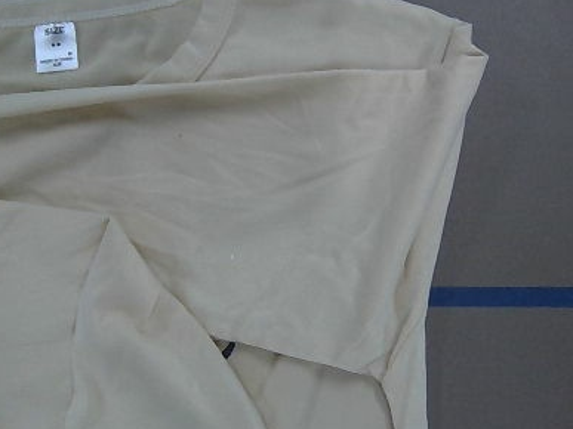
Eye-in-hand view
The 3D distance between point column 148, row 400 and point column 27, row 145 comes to 6 inches.
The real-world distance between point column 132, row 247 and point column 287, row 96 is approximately 4 inches.
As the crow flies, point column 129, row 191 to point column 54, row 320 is 3 inches.
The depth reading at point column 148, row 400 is 13 inches.
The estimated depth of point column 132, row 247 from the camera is 14 inches.
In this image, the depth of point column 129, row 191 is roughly 14 inches.
